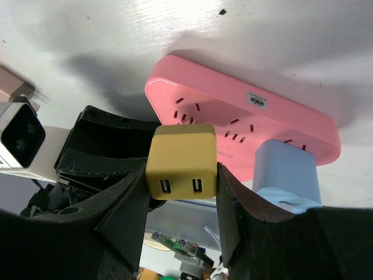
For my lab report, what is the width of the yellow plug located at (181, 160) (centimetres)?
=> Best guess: 3.9 cm.
What's the camera's distance to the yellow plug located at (181, 160) (centimetres)?
=> 13.0 cm or so.
